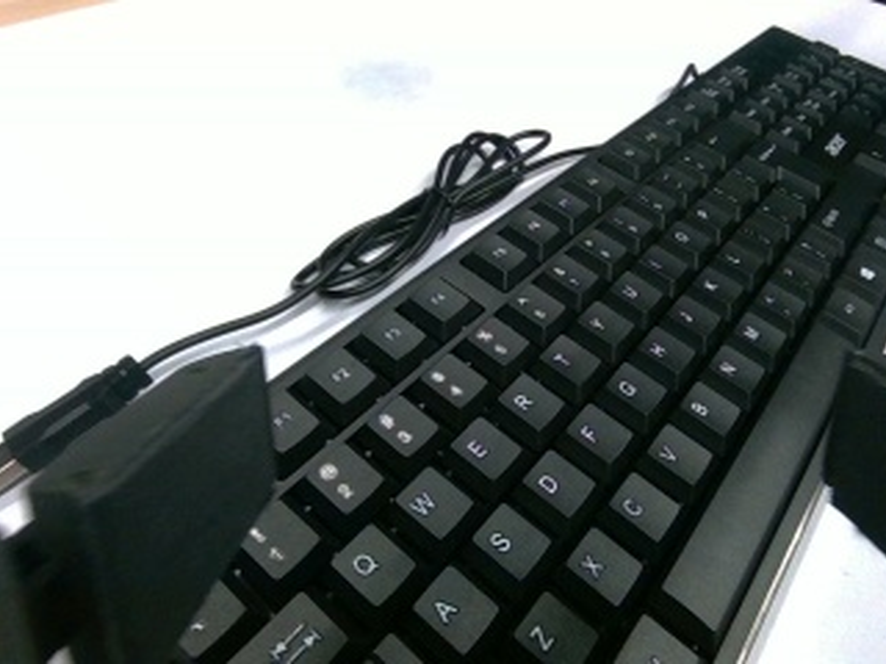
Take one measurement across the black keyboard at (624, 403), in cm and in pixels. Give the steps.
Real span ≈ 13.1 cm
Edges: (389, 296), (815, 491)
Span in pixels = sqrt((815 - 389)^2 + (491 - 296)^2) = 469 px
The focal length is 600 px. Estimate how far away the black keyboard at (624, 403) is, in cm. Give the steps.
Distance = focal length * real span / span in pixels = 600 * 13.1 / 469 = 16.8 cm
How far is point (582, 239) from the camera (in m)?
0.206
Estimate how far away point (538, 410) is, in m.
0.158
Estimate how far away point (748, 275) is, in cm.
20.6
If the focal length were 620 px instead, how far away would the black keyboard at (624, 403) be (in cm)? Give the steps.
Distance = focal length * real span / span in pixels = 620 * 13.1 / 469 = 17.3 cm
